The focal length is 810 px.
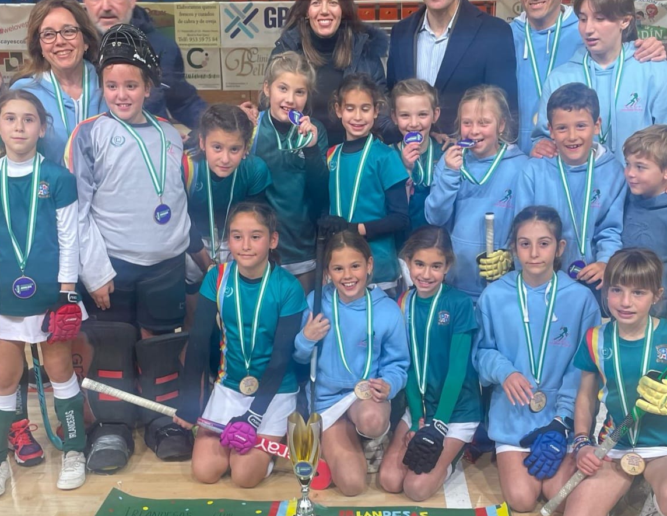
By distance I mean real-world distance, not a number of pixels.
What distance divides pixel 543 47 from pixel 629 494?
1.66 meters

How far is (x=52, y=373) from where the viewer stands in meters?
2.80

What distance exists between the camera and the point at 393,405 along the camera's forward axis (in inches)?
116

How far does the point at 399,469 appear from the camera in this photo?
2.78 meters

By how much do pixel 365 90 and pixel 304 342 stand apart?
0.93 m

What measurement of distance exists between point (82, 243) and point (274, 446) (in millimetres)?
963

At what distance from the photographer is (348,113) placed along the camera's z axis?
290 centimetres

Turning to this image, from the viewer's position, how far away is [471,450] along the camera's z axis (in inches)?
118

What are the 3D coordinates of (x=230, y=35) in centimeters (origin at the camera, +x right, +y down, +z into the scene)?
(-91, -196, 708)

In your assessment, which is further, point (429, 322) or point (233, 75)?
point (233, 75)

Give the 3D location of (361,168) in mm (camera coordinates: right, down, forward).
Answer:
(103, -327, 2941)

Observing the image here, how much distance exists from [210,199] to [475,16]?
1.22 m

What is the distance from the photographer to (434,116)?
297 cm

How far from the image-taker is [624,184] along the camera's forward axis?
2.79 metres

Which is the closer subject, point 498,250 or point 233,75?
point 498,250

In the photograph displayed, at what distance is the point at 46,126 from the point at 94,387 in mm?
917

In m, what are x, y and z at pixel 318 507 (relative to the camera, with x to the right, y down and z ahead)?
(-0.05, 0.81, 2.64)

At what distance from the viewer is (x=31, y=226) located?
2.65 metres

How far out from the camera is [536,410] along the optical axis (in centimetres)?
272

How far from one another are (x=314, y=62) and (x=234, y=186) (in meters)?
0.56

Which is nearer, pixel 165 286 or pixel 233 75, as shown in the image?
pixel 165 286
